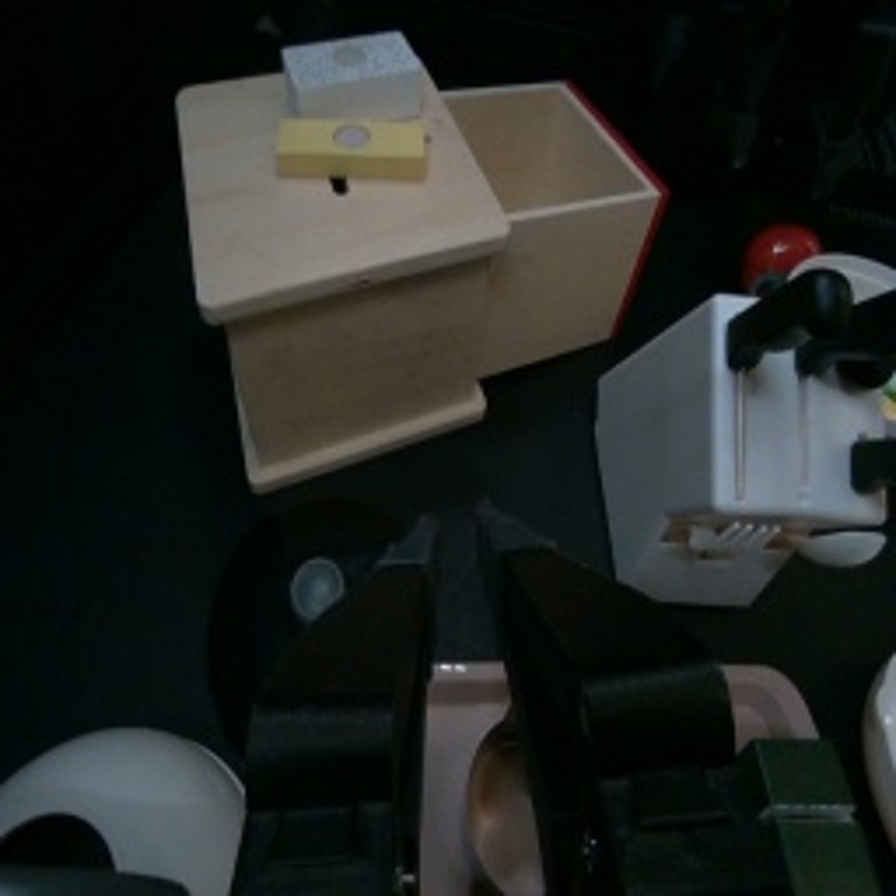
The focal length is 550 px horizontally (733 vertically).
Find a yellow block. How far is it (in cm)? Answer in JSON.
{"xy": [306, 148], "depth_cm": 26.5}
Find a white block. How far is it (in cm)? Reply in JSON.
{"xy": [372, 75], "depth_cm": 28.3}
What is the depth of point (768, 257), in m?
0.399
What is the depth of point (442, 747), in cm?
24.8
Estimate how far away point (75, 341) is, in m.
0.348
